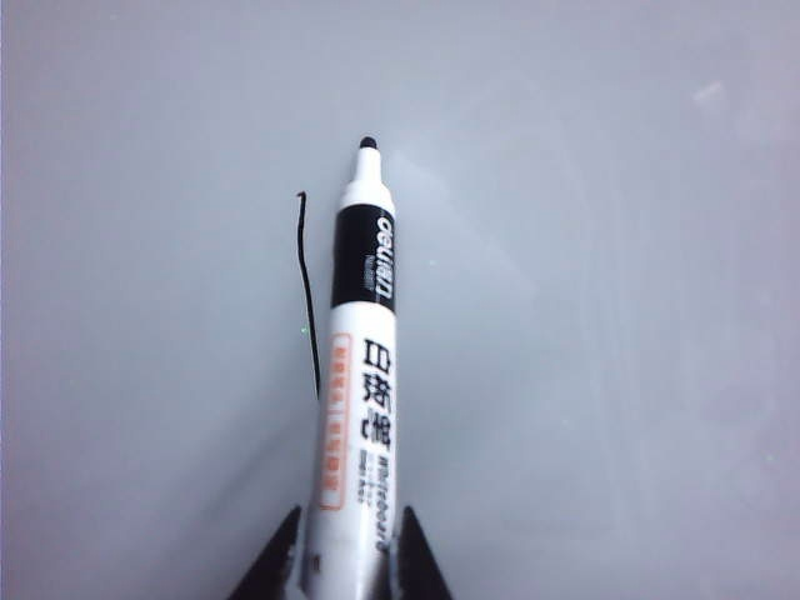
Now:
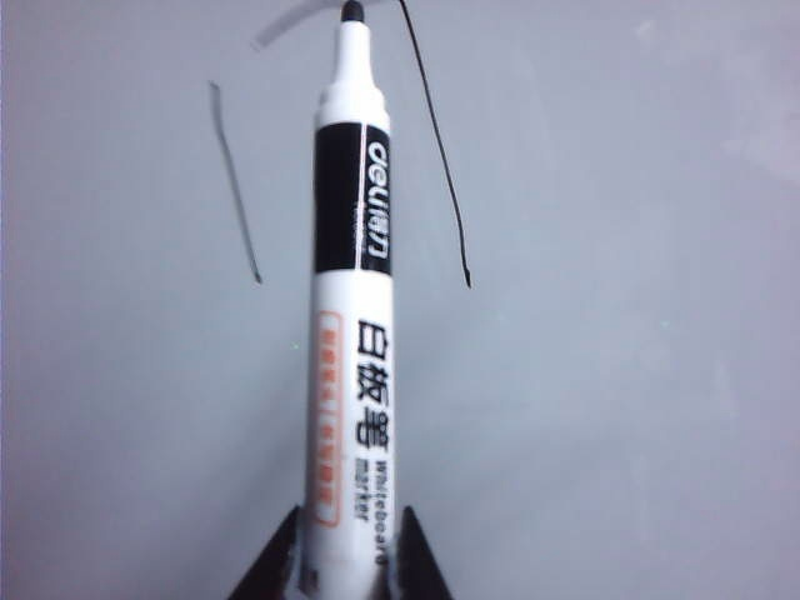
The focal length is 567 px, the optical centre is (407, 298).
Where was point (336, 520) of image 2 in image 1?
moved
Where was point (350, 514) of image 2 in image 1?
moved
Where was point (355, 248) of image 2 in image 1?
moved
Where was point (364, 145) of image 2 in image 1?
moved
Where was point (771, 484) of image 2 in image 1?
out of view
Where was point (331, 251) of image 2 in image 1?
moved
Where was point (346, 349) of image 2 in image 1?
moved
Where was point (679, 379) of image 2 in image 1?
out of view
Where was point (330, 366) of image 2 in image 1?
moved
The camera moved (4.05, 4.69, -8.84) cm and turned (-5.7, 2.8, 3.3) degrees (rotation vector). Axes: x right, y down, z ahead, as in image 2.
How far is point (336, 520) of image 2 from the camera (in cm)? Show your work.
Match in image 1: it moved, so can't triangulate
Depth ≈ 8.5 cm
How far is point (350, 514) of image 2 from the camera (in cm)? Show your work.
Match in image 1: it moved, so can't triangulate
Depth ≈ 8.5 cm
